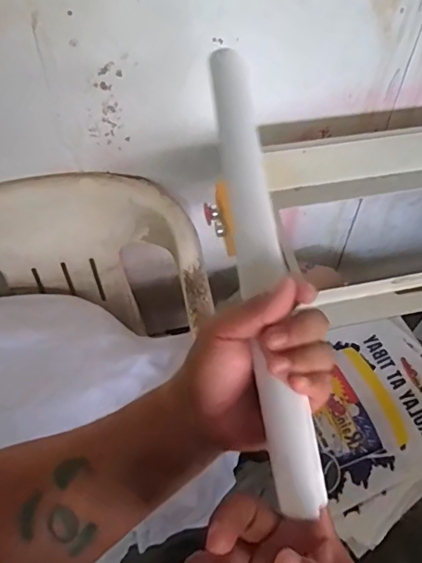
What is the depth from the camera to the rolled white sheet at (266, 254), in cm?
31.5
